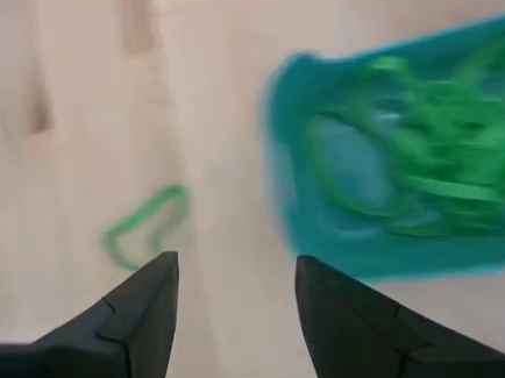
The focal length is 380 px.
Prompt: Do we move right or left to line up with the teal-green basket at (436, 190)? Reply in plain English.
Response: Easy: right.

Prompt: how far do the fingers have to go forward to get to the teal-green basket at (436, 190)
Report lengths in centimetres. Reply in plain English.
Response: 7.4 cm from the fingertips.

